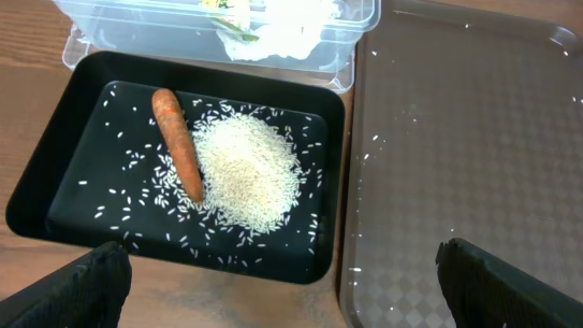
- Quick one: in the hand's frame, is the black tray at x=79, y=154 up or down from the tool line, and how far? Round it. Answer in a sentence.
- The TCP, moving up or down in the tool frame to center on the black tray at x=79, y=154, needs to go 10 centimeters down.
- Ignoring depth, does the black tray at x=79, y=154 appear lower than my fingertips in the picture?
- No.
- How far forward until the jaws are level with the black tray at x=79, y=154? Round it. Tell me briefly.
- About 23 centimeters along the axis.
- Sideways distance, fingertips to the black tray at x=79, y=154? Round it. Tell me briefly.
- Roughly 20 centimeters left.
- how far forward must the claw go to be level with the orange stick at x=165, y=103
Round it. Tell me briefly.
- 25 centimeters or so.
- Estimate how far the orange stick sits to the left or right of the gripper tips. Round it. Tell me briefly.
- 11 centimeters left.
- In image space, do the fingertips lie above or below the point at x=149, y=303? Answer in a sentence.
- The fingertips appear above the point at x=149, y=303 in the 2D image.
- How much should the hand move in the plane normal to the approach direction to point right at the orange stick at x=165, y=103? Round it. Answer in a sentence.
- It's 11 centimeters left and 5 centimeters down in the gripper's frame.
